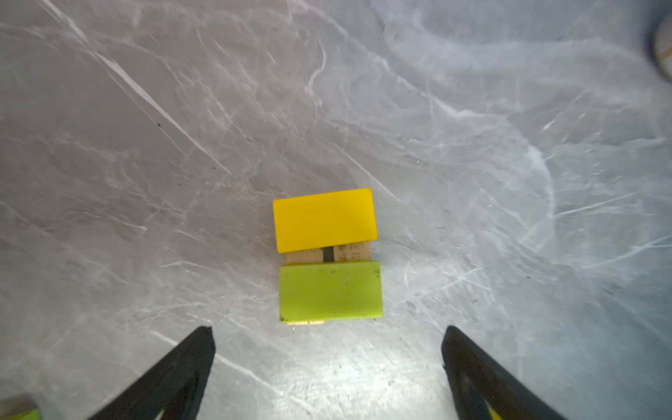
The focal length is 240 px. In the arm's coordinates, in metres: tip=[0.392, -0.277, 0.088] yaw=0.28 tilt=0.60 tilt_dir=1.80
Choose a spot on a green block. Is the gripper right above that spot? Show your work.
Green block: at (330, 294)
Spot straight below the gripper: (323, 309)
Error right in the picture ≈ 0.004 m
Error up in the picture ≈ 0.008 m
Picture right, in the arm's axes = (cos(yaw), sin(yaw)) = (cos(0.28), sin(0.28)) = (0.961, 0.276)
Picture up, in the arm's axes = (-sin(yaw), cos(yaw)) = (-0.276, 0.961)
Move = error right * picture right + error up * picture up = 0.004 * (0.961, 0.276) + 0.008 * (-0.276, 0.961) = (0.002, 0.009) m
New position = tip + move = (0.392, -0.277) + (0.002, 0.009) = (0.394, -0.268) m
Distance to move = sqrt(0.002^2 + 0.009^2) = 0.009 m
Lined up (within 0.02 m)? 0.009 < 0.02, so yes
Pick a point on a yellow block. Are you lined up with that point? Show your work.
Yellow block: at (324, 219)
Spot straight below the gripper: (323, 309)
Error right in the picture ≈ 0.002 m
Error up in the picture ≈ 0.049 m
Picture right, in the arm's axes = (cos(yaw), sin(yaw)) = (cos(0.28), sin(0.28)) = (0.961, 0.276)
Picture up, in the arm's axes = (-sin(yaw), cos(yaw)) = (-0.276, 0.961)
Move = error right * picture right + error up * picture up = 0.002 * (0.961, 0.276) + 0.049 * (-0.276, 0.961) = (-0.012, 0.048) m
New position = tip + move = (0.392, -0.277) + (-0.012, 0.048) = (0.380, -0.229) m
Distance to move = sqrt((-0.012)^2 + 0.048^2) = 0.049 m
Lined up (within 0.02 m)? 0.049 >= 0.02, so no
